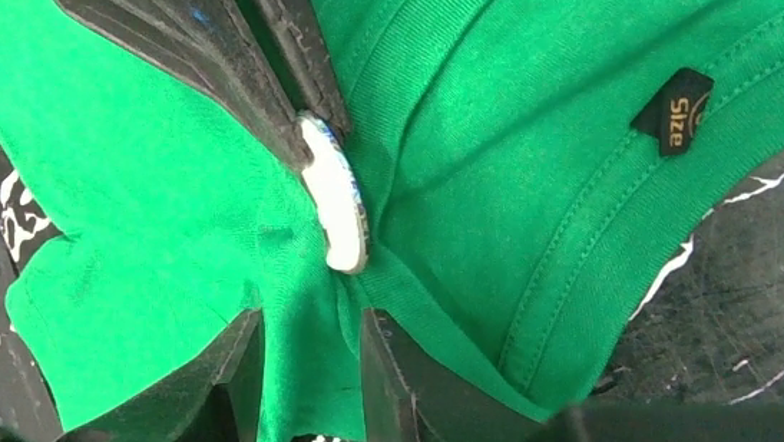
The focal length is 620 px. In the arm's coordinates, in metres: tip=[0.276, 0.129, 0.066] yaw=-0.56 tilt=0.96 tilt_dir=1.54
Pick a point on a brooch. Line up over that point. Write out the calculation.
Brooch: at (337, 211)
Where the gripper would land: (377, 301)
Error right in the picture ~ 0.005 m (as if seen from straight overhead; perspective puts the point's pixel left of the landing spot)
Error up in the picture ~ 0.027 m
Picture right, in the arm's axes = (cos(yaw), sin(yaw)) = (cos(-0.56), sin(-0.56)) = (0.847, -0.531)
Picture up, in the arm's axes = (-sin(yaw), cos(yaw)) = (0.531, 0.847)
Move = error right * picture right + error up * picture up = 0.005 * (0.847, -0.531) + 0.027 * (0.531, 0.847) = (0.019, 0.020) m
Goal = tip + move = (0.276, 0.129) + (0.019, 0.020) = (0.295, 0.149) m
Distance to move = sqrt(0.019**2 + 0.020**2) = 0.028 m
Lined up to begin with (within 0.02 m)? 0.028 >= 0.02, so no
